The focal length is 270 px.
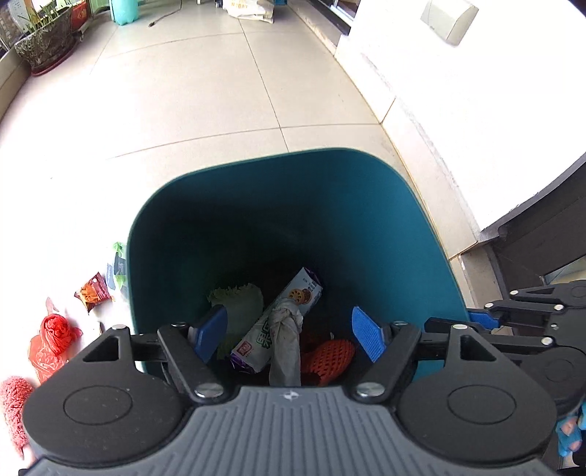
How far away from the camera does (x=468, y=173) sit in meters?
0.448

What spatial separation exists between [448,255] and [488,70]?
0.395 meters

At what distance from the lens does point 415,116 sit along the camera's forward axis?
1.814ft

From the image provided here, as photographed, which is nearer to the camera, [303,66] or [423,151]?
[423,151]

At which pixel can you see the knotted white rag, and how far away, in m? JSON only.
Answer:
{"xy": [285, 341], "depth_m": 0.309}

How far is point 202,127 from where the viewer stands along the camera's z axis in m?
0.565

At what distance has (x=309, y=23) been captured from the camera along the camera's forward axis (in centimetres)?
87.4

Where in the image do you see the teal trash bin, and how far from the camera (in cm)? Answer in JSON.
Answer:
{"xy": [420, 256], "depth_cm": 21.1}

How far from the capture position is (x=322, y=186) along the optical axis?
0.247m

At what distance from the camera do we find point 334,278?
0.370 m

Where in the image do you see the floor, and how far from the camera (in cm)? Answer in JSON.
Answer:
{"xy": [182, 91], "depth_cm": 61.3}

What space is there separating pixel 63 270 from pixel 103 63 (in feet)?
2.564

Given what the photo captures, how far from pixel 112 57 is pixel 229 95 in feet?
1.916

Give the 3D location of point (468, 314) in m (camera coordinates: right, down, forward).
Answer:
(0.134, 0.056, 0.170)

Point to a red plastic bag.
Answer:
(53, 339)

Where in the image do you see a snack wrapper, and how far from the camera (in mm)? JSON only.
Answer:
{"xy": [93, 294], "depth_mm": 373}

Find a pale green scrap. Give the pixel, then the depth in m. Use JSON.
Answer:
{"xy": [238, 298], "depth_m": 0.403}

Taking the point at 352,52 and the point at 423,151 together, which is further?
the point at 352,52

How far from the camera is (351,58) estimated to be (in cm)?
69.6

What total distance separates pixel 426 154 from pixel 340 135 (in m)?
0.208

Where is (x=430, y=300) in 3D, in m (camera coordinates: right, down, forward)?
(0.119, 0.051, 0.206)

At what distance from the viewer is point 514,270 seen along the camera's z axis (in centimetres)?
44.3

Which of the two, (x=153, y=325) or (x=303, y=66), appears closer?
(x=153, y=325)
